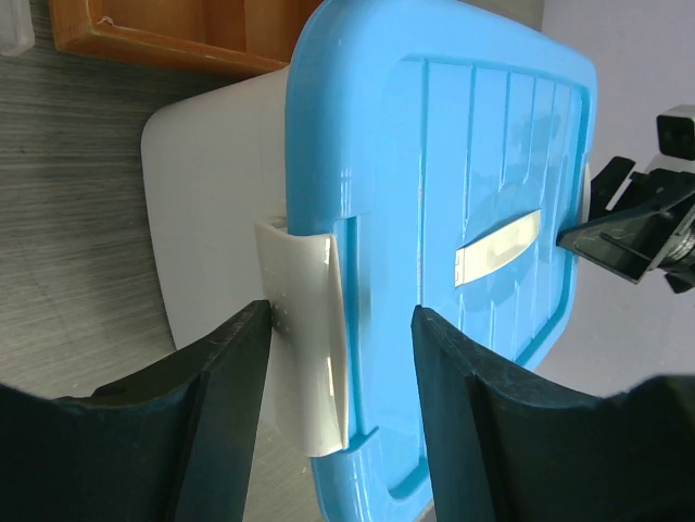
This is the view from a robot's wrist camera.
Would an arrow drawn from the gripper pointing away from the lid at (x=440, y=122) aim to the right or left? left
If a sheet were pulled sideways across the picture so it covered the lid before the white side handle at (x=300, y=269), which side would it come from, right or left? right
